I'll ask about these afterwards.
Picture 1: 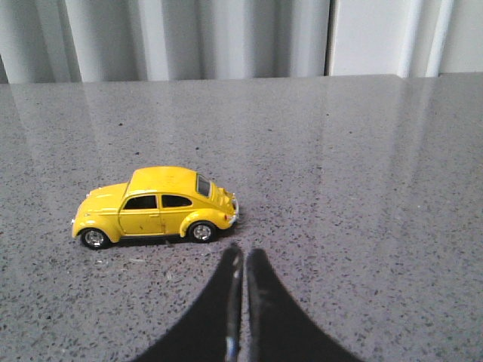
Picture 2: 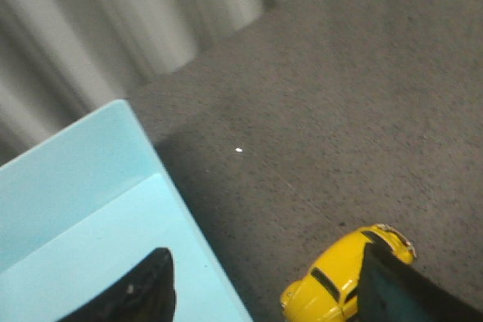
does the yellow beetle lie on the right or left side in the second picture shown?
right

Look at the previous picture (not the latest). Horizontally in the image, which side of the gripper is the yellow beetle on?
left

